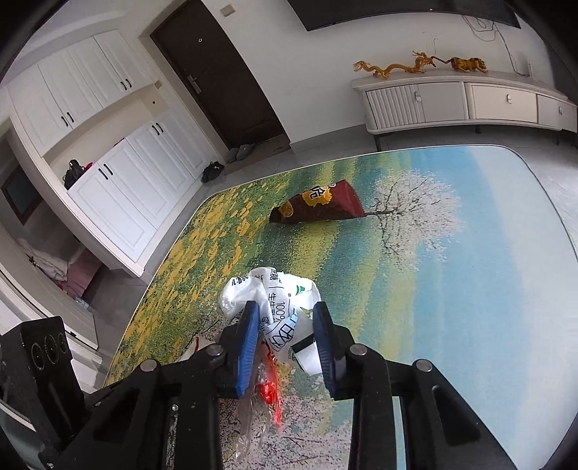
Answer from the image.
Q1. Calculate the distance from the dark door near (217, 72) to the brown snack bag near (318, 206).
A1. around 236.5 centimeters

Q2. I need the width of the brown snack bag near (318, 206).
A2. around 3.6 centimeters

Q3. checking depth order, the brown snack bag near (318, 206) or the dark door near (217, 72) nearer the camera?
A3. the brown snack bag

